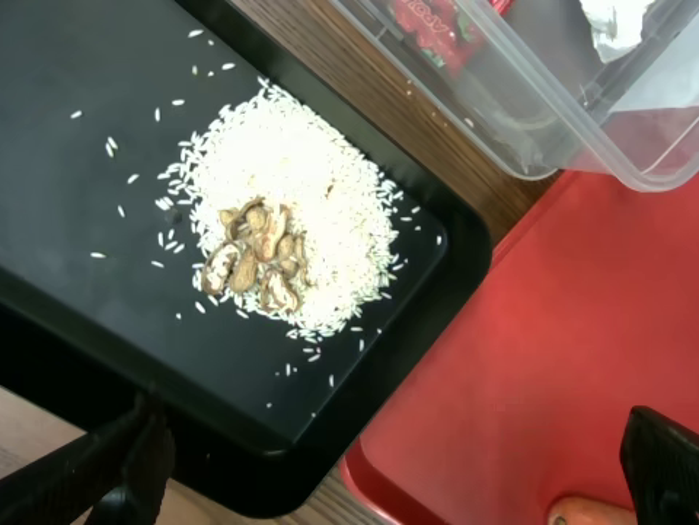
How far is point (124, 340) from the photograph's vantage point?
0.252 meters

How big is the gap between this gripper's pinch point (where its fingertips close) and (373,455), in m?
0.200

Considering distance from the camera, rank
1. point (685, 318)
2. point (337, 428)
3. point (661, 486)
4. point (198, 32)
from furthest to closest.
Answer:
1. point (685, 318)
2. point (337, 428)
3. point (198, 32)
4. point (661, 486)

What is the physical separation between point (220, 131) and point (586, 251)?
21.3 centimetres

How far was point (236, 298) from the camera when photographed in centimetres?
25.2

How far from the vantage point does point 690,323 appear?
28.4cm

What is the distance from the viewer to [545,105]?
0.161 meters

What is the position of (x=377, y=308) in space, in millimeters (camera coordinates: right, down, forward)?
(16, 25, 261)

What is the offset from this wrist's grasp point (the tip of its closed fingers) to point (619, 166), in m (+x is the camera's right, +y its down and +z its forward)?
(0.085, -0.067, 0.060)

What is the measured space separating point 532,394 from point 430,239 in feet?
0.390

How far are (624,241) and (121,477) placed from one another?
28.1 cm

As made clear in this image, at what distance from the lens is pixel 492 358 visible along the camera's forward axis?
0.275 m

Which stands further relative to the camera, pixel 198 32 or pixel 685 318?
pixel 685 318

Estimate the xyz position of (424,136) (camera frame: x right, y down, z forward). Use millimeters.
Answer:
(40, -67, 250)

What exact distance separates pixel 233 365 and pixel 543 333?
7.09 inches

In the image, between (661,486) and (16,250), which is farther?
(16,250)

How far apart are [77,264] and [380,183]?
0.155 metres

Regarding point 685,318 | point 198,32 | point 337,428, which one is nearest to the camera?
point 198,32

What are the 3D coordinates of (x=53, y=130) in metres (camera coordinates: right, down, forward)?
(-0.136, -0.061, 0.232)

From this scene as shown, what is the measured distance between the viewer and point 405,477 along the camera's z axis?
0.283 meters

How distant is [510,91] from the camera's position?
0.243 meters

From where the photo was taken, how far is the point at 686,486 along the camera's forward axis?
0.227ft

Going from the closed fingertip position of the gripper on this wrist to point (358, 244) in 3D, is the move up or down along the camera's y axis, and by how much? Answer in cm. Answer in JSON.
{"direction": "up", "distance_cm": 4.3}

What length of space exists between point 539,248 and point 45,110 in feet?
0.851

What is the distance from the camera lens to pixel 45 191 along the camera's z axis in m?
0.236

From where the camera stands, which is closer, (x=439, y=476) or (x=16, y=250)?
(x=16, y=250)

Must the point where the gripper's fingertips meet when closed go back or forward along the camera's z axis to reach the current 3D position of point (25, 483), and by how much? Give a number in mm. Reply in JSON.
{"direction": "back", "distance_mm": 27}
